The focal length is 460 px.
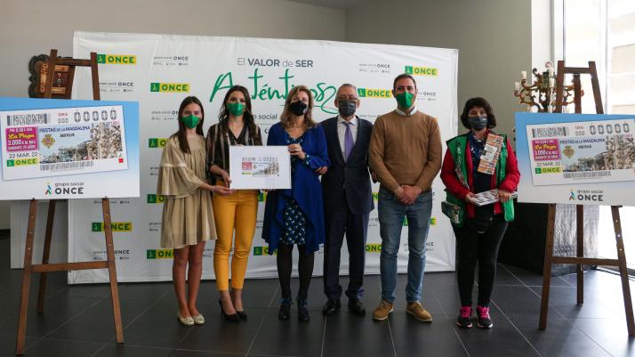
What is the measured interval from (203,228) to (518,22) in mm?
4296

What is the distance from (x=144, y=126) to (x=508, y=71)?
13.1ft

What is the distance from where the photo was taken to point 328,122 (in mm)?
3059

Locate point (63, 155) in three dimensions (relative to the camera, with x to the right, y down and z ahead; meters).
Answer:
(-1.43, -0.13, 2.61)

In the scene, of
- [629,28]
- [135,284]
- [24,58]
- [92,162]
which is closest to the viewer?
[92,162]

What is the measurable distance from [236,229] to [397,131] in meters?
1.19

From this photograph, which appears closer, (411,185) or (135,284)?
(411,185)

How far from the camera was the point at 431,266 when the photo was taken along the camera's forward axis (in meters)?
4.30

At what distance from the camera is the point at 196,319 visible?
288 cm

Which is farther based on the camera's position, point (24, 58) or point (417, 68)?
point (24, 58)

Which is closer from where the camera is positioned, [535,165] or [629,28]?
[535,165]

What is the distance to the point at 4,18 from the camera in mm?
6035

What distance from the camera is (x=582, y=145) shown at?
9.29 ft

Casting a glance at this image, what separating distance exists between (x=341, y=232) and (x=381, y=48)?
6.38 ft

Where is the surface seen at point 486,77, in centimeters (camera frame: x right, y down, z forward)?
(204, -122, 561)

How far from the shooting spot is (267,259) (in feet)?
13.3

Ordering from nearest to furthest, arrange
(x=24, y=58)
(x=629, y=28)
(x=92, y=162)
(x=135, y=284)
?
1. (x=92, y=162)
2. (x=135, y=284)
3. (x=629, y=28)
4. (x=24, y=58)

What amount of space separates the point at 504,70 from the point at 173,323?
4501 mm

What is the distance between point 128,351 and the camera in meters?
2.48

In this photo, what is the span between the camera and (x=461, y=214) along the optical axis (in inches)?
109

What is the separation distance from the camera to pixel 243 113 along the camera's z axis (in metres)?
2.94

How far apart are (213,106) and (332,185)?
1.55m

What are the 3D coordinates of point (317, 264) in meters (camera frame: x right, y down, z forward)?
(0.00, 0.77, 4.13)
